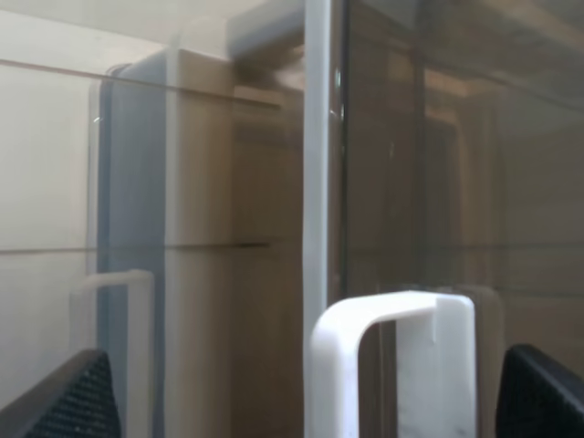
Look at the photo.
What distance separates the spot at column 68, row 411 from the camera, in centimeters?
Estimated at 9.6 centimeters.
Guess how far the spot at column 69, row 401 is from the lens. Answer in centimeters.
Maybe 9.6 centimeters.
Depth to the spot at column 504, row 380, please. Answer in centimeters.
Approximately 11.4 centimeters.
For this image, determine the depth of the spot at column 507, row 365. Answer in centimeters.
Depth: 11.1 centimeters.
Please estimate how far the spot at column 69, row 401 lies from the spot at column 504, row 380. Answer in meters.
Roughly 0.083 meters in a straight line.
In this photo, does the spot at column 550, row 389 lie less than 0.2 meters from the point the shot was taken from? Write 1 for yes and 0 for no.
1
